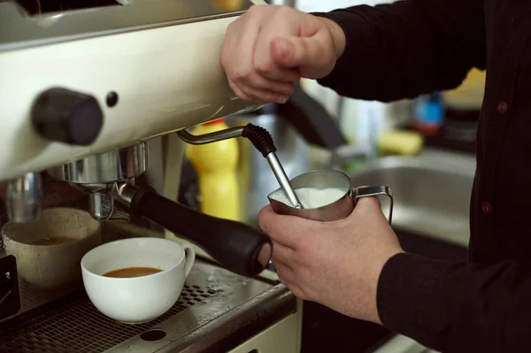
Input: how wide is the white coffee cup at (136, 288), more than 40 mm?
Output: Yes.
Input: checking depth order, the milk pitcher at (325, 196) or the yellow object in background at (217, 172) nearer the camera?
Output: milk pitcher
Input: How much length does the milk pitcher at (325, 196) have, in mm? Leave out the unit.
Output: 133
